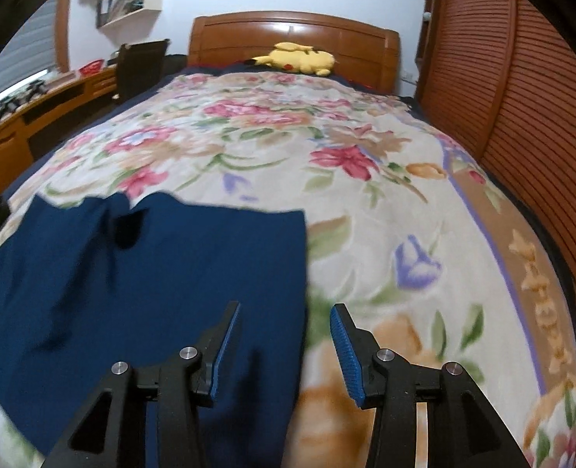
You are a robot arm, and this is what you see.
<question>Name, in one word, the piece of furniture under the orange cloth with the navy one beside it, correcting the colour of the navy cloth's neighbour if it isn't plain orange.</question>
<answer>Floral</answer>
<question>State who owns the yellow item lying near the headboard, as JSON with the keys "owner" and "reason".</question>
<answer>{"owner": null, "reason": "The photo can't show who owns it."}</answer>
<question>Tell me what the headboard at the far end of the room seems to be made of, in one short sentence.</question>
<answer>It seems to be made of wood.</answer>
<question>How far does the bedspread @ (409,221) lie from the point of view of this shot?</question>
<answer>roughly 0.323 meters</answer>
